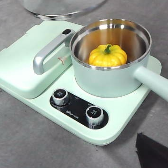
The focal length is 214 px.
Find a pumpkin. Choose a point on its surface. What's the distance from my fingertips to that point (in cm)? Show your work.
Where the fingertips would meet: pixel (58, 141), depth ≈ 12.3 cm
Pumpkin: pixel (107, 55), depth ≈ 45.0 cm
Ahead = object depth − fingertip depth = 45.0 − 12.3 = 32.7 cm
Right of the fingertips ≈ 10.6 cm
Down from the fingertips ≈ -10.1 cm
Straight-line distance = √(ahead² + right² + down²) = √(32.7² + 10.6² + (-10.1)²) = 35.8 cm
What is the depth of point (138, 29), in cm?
42.6
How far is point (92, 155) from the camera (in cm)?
42.3
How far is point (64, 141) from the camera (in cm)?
45.5
